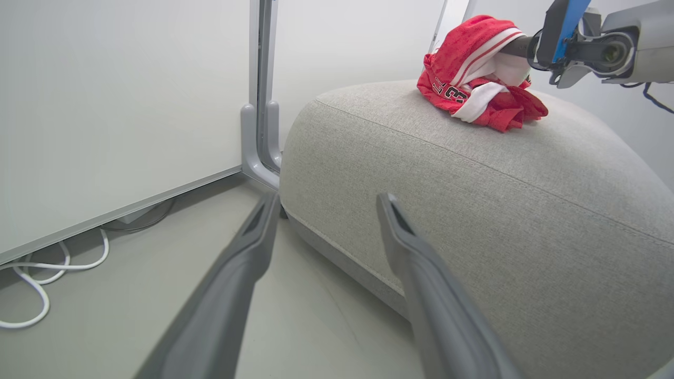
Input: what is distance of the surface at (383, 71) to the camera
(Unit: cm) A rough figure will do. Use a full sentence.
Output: The depth of the surface at (383, 71) is 108 cm.
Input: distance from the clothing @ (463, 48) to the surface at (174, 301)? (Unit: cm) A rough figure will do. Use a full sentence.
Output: The Euclidean distance from the clothing @ (463, 48) to the surface at (174, 301) measures 59 cm.
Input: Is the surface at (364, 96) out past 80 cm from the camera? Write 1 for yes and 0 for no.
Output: 0
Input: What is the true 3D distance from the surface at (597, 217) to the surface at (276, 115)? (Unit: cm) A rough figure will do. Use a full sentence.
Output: distance from the surface at (597, 217) to the surface at (276, 115) is roughly 66 cm
